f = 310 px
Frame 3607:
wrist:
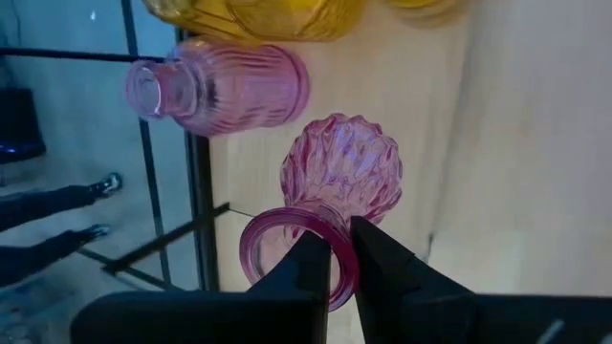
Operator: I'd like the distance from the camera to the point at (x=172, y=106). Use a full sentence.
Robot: The point at (x=172, y=106) sits 165 millimetres from the camera.
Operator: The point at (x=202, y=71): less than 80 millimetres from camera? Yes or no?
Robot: No.
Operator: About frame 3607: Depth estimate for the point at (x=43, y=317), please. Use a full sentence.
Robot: Seen from the camera, the point at (x=43, y=317) lies at a depth of 2667 millimetres.
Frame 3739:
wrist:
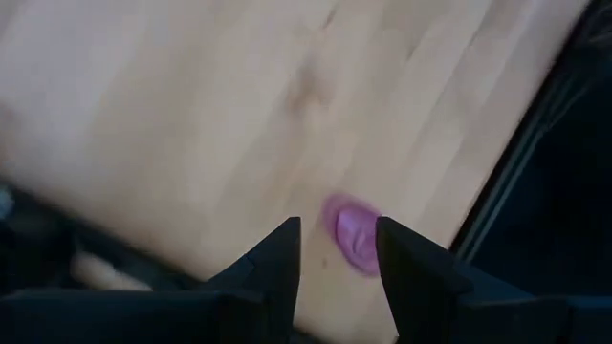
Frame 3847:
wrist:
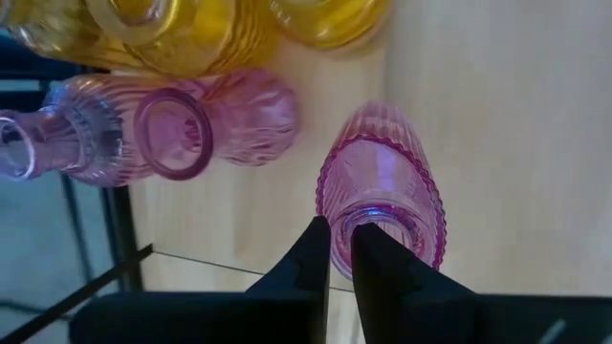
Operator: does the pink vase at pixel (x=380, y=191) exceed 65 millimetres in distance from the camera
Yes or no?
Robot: Yes.
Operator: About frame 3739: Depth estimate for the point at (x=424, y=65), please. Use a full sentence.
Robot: The point at (x=424, y=65) appears at a camera distance of 324 millimetres.
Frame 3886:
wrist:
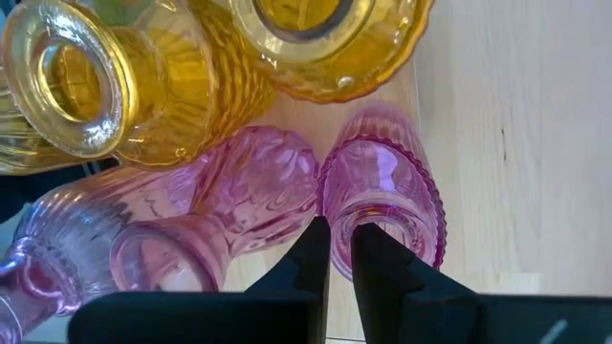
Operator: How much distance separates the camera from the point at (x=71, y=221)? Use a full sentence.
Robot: Looking through the camera, the point at (x=71, y=221) is about 116 millimetres away.
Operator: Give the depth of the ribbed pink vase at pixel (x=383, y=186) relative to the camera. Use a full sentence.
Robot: The estimated depth of the ribbed pink vase at pixel (x=383, y=186) from the camera is 101 millimetres.
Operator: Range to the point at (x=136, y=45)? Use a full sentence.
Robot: The range from the camera to the point at (x=136, y=45) is 96 millimetres.
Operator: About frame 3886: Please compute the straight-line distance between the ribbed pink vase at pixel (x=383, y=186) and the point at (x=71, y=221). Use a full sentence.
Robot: The distance separating the ribbed pink vase at pixel (x=383, y=186) and the point at (x=71, y=221) is roughly 116 millimetres.
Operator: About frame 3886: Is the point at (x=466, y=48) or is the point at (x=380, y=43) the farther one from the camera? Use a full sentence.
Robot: Of the point at (x=466, y=48) and the point at (x=380, y=43), the one sitting further away is the point at (x=466, y=48).
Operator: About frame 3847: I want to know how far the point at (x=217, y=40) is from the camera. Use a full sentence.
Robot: The depth at the point at (x=217, y=40) is 152 millimetres.
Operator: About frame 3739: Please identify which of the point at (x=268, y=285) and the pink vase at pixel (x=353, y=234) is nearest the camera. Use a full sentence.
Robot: Out of the point at (x=268, y=285) and the pink vase at pixel (x=353, y=234), closest to the camera is the point at (x=268, y=285).
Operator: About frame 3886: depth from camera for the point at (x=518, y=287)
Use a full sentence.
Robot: The camera sees the point at (x=518, y=287) at a depth of 221 millimetres.
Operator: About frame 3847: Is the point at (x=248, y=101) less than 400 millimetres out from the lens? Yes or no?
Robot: Yes.
